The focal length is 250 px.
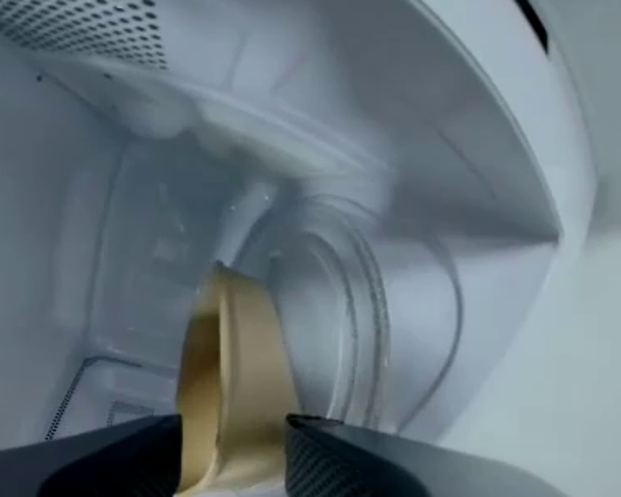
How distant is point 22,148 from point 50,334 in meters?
0.302

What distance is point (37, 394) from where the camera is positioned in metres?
0.229

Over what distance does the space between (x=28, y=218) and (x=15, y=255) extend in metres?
0.066

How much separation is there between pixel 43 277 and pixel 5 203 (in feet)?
0.419

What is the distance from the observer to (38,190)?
0.692ft

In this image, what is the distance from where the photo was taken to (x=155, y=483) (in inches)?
1.85

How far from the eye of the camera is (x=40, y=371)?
23.4 centimetres

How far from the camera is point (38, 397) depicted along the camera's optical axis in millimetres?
230

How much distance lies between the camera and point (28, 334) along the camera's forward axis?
222 mm

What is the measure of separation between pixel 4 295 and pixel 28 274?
71 mm

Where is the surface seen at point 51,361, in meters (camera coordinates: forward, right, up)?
(0.246, -0.437, -0.182)

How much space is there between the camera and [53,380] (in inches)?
9.68

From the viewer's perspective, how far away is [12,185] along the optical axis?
18.5 cm

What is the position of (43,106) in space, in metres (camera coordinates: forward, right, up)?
(0.189, -0.314, 0.212)

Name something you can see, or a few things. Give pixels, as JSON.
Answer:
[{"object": "glass turntable", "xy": [364, 311]}, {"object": "tan food container", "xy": [234, 349]}]
